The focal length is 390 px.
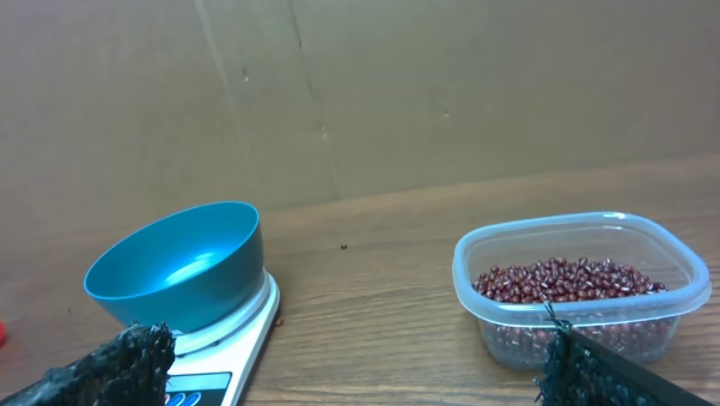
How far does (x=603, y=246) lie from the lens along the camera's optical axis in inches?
12.81

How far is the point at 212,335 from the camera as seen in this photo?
0.348 m

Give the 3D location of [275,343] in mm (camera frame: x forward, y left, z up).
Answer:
(375, 81, -135)

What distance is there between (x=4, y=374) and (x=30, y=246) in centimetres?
46.5

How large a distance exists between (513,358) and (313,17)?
0.495m

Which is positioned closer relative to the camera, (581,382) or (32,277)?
(581,382)

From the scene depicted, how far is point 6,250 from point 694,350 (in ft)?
3.550

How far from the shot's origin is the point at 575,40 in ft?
1.657

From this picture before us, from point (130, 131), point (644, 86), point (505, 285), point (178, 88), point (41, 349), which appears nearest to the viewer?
point (505, 285)

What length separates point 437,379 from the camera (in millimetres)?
300

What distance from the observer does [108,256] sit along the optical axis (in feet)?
1.298

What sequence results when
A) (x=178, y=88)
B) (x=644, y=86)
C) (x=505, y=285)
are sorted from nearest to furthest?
(x=505, y=285) < (x=644, y=86) < (x=178, y=88)

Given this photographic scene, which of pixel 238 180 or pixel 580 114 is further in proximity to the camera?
pixel 238 180

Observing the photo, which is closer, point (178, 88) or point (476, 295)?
point (476, 295)

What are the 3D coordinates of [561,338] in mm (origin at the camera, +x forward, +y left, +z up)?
(90, -48, -32)

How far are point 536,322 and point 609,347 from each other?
5.5cm

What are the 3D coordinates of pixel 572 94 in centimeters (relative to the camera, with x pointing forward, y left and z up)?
(53.2, -29.4, 15.1)

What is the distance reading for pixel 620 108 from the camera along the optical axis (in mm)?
529

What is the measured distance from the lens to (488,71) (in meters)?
0.539

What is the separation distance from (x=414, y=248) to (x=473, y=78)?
259 mm

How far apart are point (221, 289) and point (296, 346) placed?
8.9 centimetres

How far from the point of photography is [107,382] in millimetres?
71

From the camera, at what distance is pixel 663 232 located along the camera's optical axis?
281 mm
